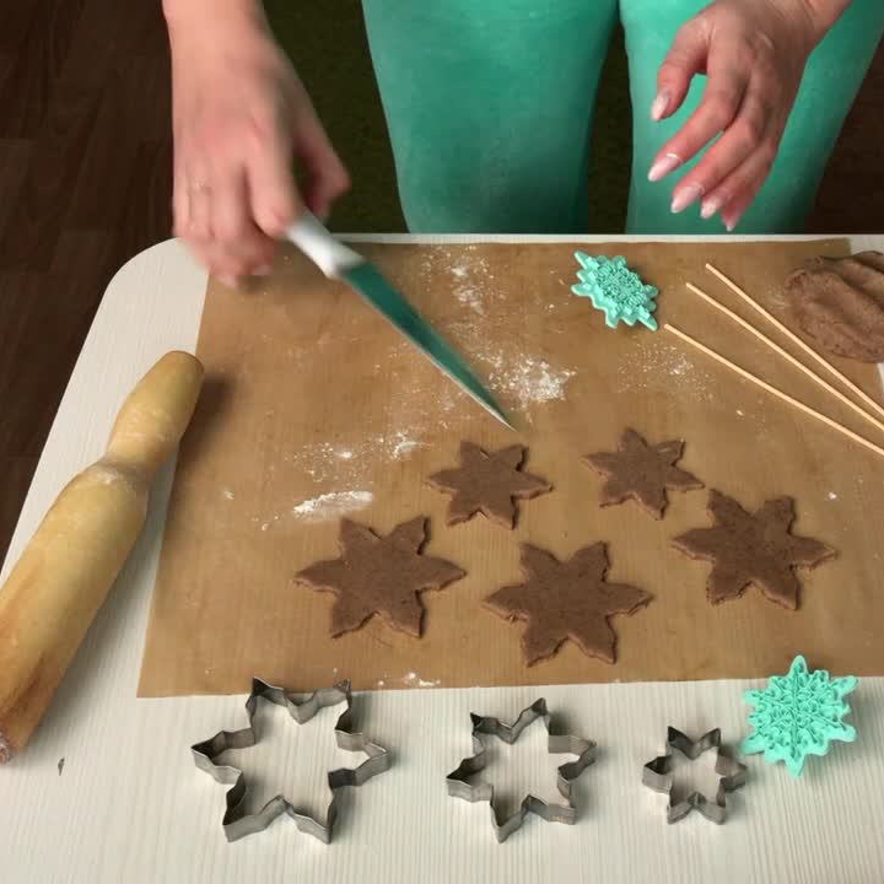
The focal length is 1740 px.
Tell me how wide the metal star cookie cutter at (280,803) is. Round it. ~8 centimeters.
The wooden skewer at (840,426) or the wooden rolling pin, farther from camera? The wooden skewer.
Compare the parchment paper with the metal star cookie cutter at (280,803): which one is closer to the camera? The metal star cookie cutter.
